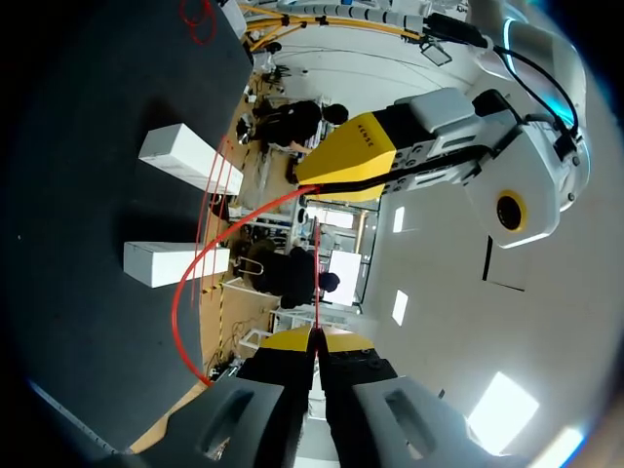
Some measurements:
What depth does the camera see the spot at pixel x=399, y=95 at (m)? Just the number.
2.307
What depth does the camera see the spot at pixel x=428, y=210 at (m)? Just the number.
3.190
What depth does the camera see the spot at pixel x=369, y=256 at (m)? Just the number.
6.146
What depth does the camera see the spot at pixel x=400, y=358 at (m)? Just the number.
2.878
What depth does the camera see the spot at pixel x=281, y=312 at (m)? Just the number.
4.575
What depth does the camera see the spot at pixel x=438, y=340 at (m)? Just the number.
2.006
